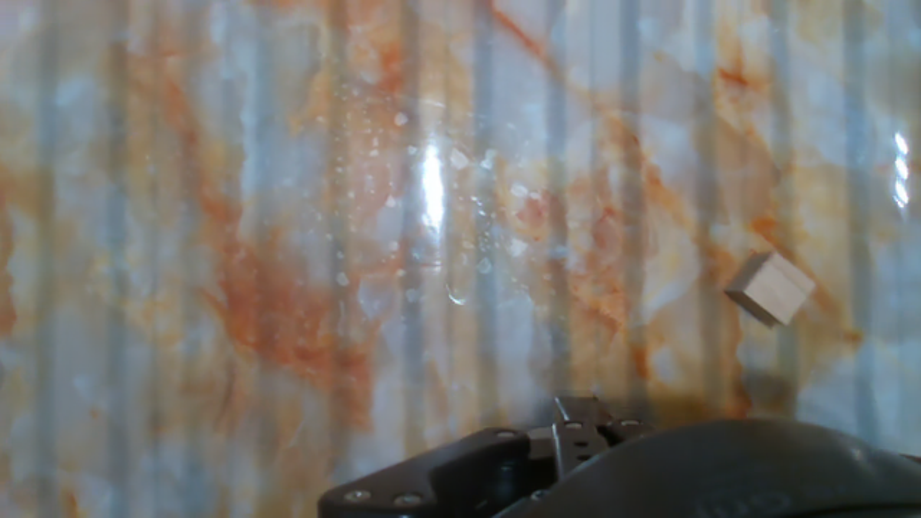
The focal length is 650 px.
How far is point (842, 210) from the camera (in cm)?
39.4
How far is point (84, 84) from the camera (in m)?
0.41
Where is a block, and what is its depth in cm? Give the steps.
Position in the image: (769, 288)
Edges: (743, 267), (798, 309)
Span in pixels = sqrt((798 - 743)**2 + (309 - 267)**2) = 69 px
Physical span ~ 3.7 cm
Distance from the camera = focal length * physical span / span in pixels = 650 * 3.7 / 69 = 34.9 cm
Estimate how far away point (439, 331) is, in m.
0.40
